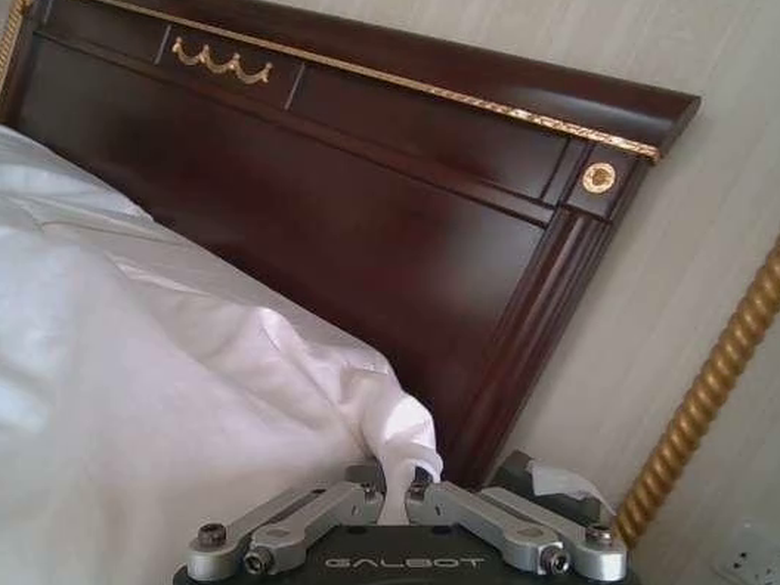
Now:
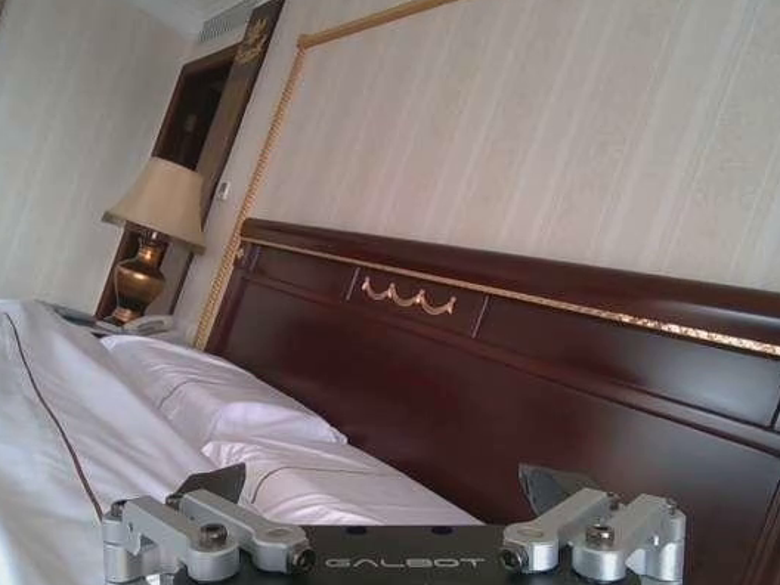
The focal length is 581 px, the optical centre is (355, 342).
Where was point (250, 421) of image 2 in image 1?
[33, 187]
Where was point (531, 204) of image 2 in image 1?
out of view
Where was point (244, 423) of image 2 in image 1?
[25, 187]
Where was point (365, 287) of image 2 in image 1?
[176, 49]
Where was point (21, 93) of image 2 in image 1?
out of view
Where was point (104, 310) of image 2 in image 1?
out of view
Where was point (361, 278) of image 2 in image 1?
[171, 38]
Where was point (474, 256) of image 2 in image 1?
[294, 15]
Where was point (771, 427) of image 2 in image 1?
[541, 200]
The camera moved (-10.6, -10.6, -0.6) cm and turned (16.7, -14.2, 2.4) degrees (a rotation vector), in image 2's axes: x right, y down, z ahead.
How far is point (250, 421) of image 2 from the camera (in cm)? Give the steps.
Same point in image 1: (33, 187)
Lens distortion: small
Without the rotation = (33, 187) rotated by (-16.7, 14.2, -2.4) degrees = (206, 376)
Disparity in y = 376 - 421 = -45 px
Pixels from centre = 376 - 342 = 34 px
Depth = (focal length * move down - pixels from centre * move ahead) / disparity = (581 * (-10.6) - 34 * (-0.6)) / (-45) = (-6158.6 - (-20.4)) / (-45) = -6138.2 / (-45) = 136.4 cm
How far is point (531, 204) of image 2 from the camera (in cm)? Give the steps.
Same point in image 1: out of view, so can't triangulate
Depth: about 130.3 cm
